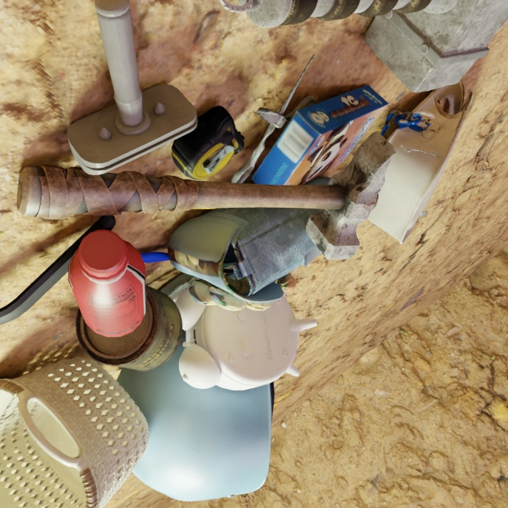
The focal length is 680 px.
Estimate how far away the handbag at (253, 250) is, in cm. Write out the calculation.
Edges: (167, 251), (320, 251)
Actual size ≈ 15.9 cm
Size in the image = 320 − 167 = 153 px
Distance = focal length × actual size / size in the image = 680 × 15.9 / 153 = 70.7 cm
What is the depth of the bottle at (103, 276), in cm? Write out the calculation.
Edges: (106, 230), (107, 337)
Actual size ≈ 9.2 cm
Size in the image = √((107 − 106)² + (337 − 230)²) = 107 px
Distance = focal length × actual size / size in the image = 680 × 9.2 / 107 = 58.5 cm
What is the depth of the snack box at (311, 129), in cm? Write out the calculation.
Edges: (252, 180), (387, 103)
Actual size ≈ 15.3 cm
Size in the image = √((387 − 252)² + (180 − 103)²) = 155 px
Distance = focal length × actual size / size in the image = 680 × 15.3 / 155 = 67.1 cm
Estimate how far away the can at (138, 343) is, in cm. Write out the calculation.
Edges: (75, 330), (182, 330)
Actual size ≈ 11.1 cm
Size in the image = 182 − 75 = 107 px
Distance = focal length × actual size / size in the image = 680 × 11.1 / 107 = 70.5 cm
